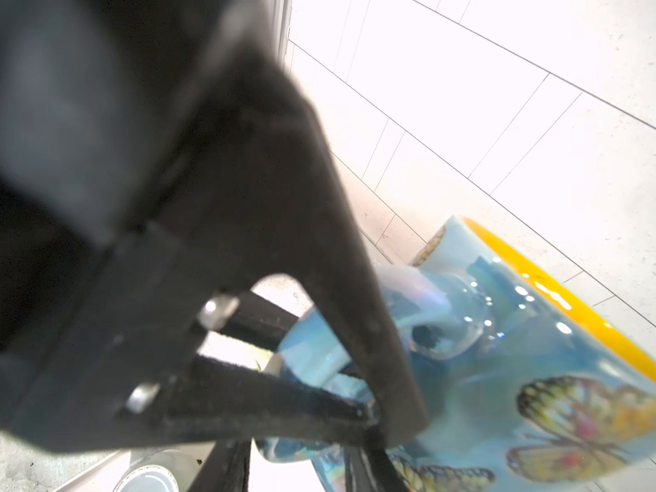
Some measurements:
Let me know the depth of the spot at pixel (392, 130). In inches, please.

Approx. 19.5 inches

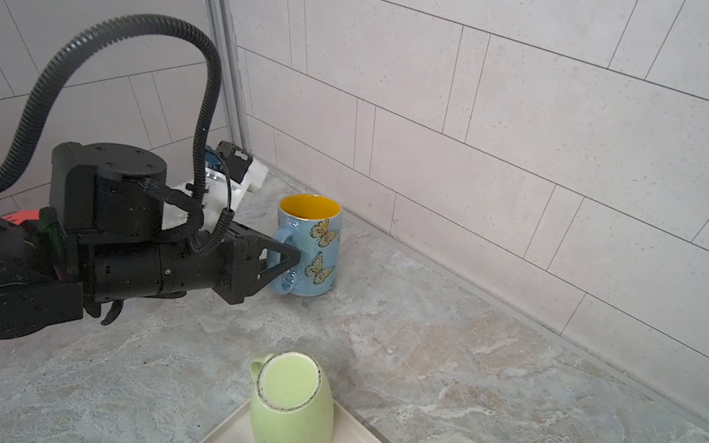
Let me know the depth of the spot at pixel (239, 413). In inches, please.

Approx. 16.1 inches

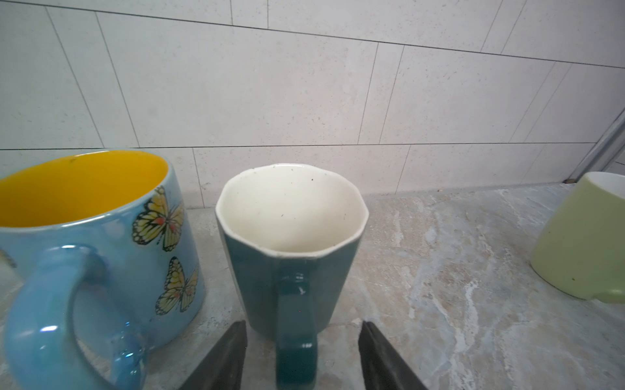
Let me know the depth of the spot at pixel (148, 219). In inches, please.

Approx. 4.6 inches

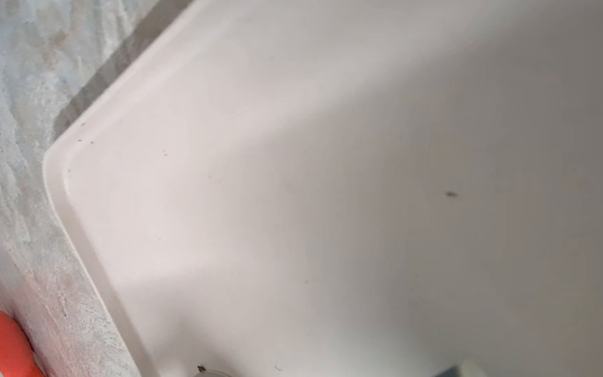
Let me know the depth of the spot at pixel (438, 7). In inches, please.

Approx. 4.8 inches

